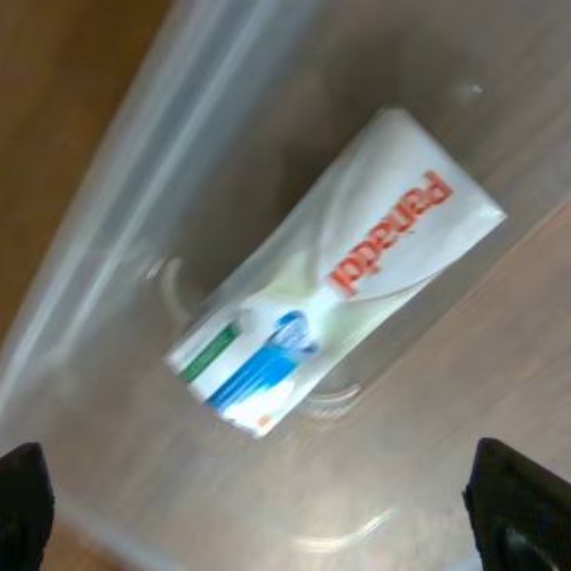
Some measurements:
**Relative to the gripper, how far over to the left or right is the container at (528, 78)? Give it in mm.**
Should be 87 millimetres to the right.

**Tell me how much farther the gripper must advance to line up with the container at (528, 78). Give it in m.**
That'd be 0.109 metres.

